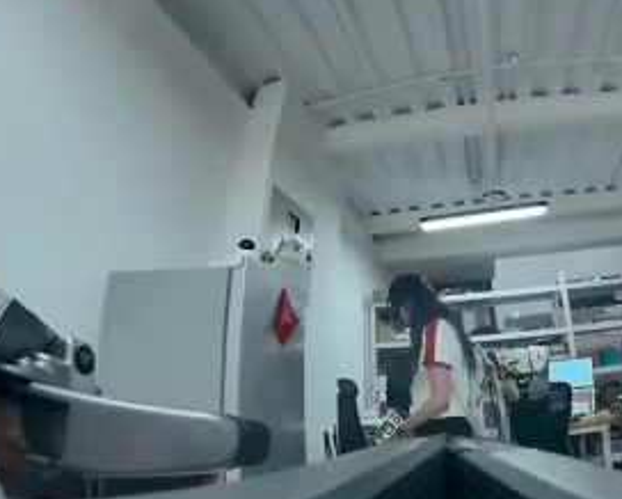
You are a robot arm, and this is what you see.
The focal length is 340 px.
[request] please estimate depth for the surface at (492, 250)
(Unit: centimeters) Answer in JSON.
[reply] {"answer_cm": 348.2}
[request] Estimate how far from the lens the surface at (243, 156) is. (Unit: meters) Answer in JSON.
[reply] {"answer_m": 2.035}
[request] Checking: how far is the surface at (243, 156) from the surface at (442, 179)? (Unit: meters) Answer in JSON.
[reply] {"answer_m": 1.871}
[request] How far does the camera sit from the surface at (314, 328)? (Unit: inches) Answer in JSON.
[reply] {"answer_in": 86.6}
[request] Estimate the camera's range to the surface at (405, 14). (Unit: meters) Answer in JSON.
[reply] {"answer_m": 1.602}
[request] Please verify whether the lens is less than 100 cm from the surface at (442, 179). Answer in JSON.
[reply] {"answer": false}
